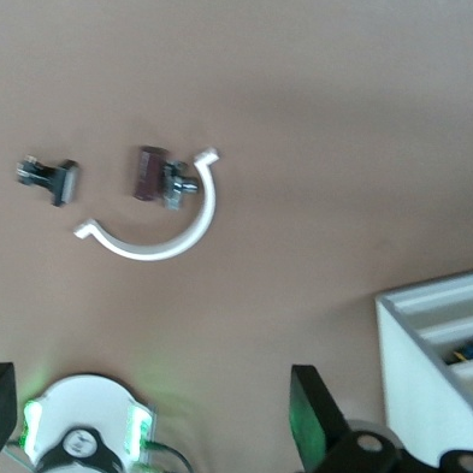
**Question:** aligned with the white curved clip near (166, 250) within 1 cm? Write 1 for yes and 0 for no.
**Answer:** 0

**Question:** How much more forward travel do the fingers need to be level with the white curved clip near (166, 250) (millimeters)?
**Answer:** 434 mm

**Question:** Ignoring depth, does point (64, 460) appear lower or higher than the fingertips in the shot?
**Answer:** lower

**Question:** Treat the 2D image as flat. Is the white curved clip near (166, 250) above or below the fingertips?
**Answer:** above

